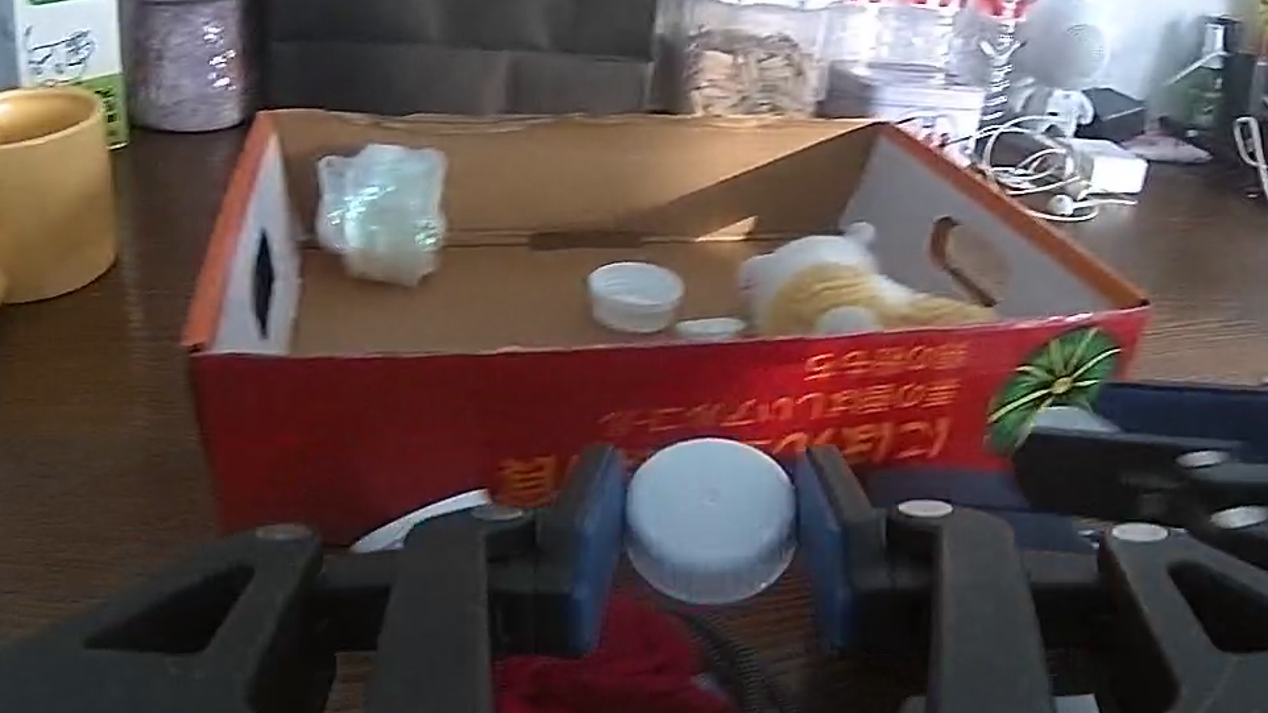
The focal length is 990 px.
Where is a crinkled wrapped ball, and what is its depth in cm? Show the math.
Location: (381, 216)
Edge pixels: (377, 282), (383, 144)
Size in pixels = sqrt((383 - 377)^2 + (282 - 144)^2) = 138 px
Real size: about 6.2 cm
Distance = focal length * real size / size in pixels = 990 * 6.2 / 138 = 44.5 cm
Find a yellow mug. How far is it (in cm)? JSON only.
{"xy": [19, 206], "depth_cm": 35.1}
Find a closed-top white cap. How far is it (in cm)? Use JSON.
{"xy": [711, 518], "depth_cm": 12.8}
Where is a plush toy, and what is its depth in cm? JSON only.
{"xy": [853, 285], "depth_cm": 35.7}
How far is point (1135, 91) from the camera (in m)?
0.883
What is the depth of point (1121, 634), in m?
0.081
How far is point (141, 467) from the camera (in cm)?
29.2
